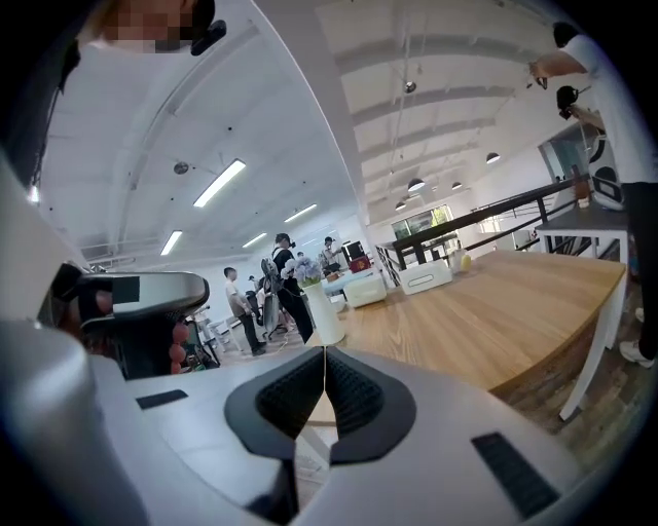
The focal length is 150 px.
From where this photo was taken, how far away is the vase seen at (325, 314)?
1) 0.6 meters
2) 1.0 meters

1

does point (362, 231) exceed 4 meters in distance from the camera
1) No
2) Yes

2

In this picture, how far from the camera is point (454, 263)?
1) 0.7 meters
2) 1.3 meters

1

